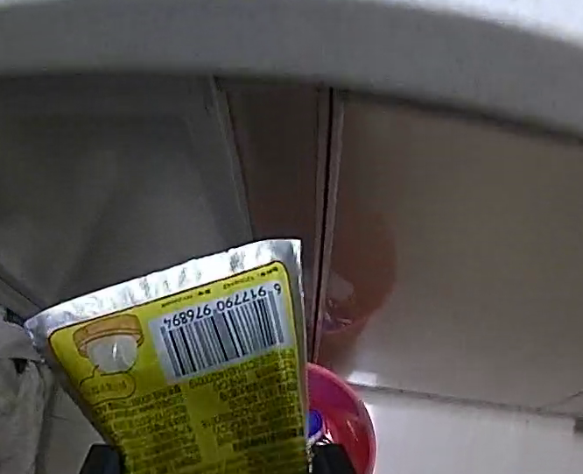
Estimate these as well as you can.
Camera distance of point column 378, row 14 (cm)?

18.5

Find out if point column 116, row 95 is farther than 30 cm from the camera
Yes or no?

no

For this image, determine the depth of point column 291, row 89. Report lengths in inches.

9.6

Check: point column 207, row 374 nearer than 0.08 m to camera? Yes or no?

no

